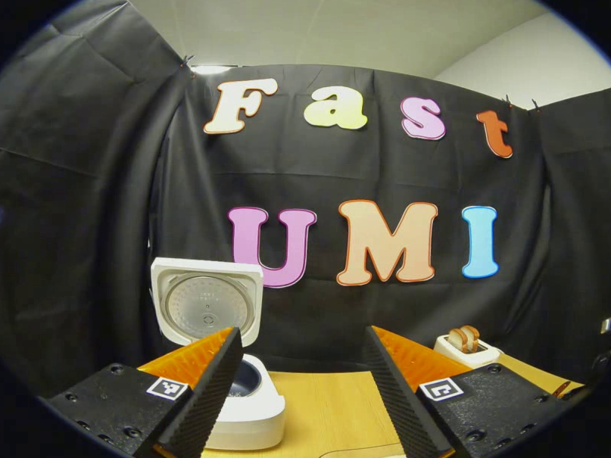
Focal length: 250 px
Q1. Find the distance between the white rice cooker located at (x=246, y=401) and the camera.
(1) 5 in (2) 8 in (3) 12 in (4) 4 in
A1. 3

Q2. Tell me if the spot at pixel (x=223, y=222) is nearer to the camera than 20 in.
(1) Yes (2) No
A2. 2

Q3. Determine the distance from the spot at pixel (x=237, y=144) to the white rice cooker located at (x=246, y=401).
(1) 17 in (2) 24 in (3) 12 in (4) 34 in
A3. 4

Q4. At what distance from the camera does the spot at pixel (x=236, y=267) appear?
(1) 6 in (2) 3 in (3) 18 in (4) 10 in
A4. 3

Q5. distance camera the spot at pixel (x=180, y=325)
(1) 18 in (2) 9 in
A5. 1

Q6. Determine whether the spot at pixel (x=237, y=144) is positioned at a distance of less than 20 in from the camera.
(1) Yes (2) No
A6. 2

